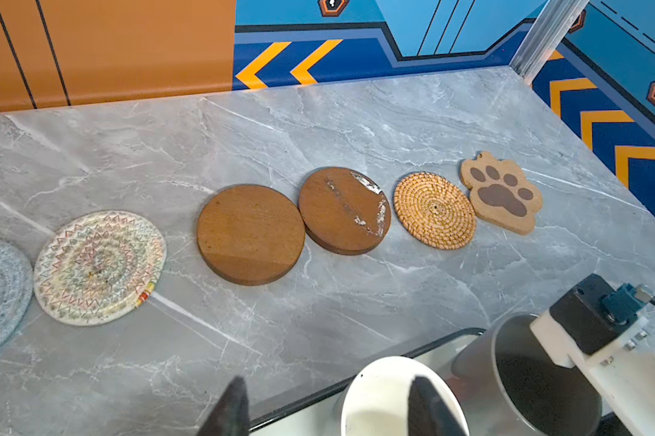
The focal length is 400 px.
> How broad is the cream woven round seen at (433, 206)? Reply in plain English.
To fit around the cream woven round seen at (433, 206), the fingers should spread 0.108 m.
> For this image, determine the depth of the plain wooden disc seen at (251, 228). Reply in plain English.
The range from the camera to the plain wooden disc seen at (251, 228) is 0.409 m.
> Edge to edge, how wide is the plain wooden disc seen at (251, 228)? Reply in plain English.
To grasp the plain wooden disc seen at (251, 228), the gripper must open about 0.106 m.
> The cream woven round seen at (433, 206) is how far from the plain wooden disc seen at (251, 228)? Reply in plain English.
The estimated distance from the cream woven round seen at (433, 206) to the plain wooden disc seen at (251, 228) is 0.228 m.
